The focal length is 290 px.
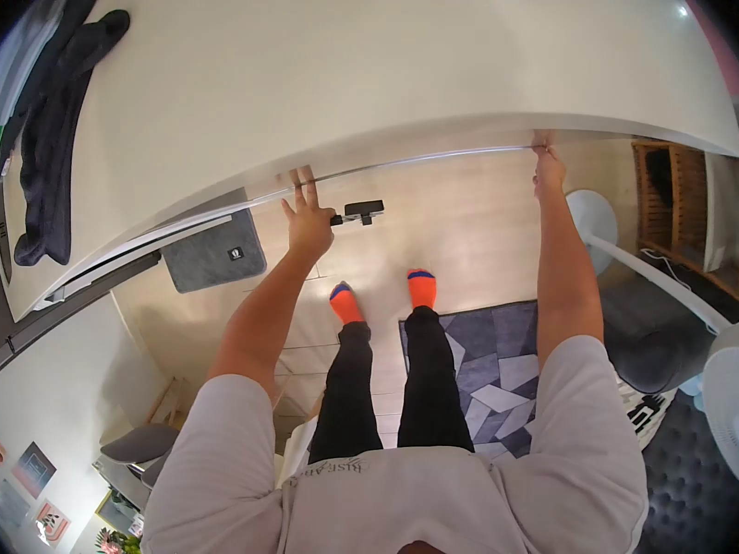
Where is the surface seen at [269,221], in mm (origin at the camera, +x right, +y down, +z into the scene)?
(-385, -218, 1040)

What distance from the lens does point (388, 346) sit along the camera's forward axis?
1.086 meters

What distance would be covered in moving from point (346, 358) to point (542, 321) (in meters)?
0.653

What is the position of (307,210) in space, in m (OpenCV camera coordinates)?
(-0.108, -0.118, 0.484)

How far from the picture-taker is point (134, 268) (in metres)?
0.864

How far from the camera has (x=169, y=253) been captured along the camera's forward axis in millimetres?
1073

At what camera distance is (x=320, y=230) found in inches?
18.76

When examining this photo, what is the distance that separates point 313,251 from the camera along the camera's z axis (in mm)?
456

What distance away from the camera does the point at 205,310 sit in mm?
1159

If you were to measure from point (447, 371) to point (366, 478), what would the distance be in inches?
19.78

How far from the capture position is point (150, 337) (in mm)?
1205

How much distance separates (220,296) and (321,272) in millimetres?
505

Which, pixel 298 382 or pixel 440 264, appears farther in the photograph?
pixel 298 382

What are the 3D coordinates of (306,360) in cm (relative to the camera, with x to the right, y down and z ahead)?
(-29.1, 38.3, 124.5)

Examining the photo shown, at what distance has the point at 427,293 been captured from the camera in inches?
40.12

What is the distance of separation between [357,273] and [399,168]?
15.78 inches

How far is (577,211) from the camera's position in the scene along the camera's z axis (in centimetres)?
79.7

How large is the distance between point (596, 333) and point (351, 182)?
834 mm

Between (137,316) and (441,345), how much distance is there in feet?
5.056
